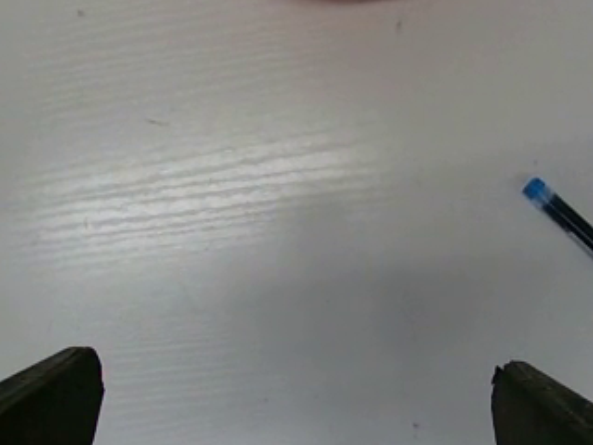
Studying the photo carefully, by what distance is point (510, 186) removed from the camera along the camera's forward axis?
1.086ft

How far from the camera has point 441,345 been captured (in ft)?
1.092

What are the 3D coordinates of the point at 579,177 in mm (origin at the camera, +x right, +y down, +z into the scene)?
(129, -21, 331)

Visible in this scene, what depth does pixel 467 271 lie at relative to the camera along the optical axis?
33.2cm

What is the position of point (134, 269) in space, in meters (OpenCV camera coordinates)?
(-0.074, 0.022, 0.334)

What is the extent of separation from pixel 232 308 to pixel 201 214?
0.148ft

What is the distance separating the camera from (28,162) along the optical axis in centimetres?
33.3

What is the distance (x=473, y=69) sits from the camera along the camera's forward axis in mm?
330

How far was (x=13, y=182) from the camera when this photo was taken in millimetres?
334

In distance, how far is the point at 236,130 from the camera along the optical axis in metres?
0.332

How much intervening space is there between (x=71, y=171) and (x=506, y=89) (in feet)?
0.653

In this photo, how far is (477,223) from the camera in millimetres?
332

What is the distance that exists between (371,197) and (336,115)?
0.130 feet

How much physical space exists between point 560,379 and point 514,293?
0.047 m

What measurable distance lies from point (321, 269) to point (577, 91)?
0.462 ft

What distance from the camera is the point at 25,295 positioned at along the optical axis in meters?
0.335

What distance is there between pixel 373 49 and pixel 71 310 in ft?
0.593

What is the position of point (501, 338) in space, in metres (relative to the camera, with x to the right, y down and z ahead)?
(0.095, 0.054, 0.332)
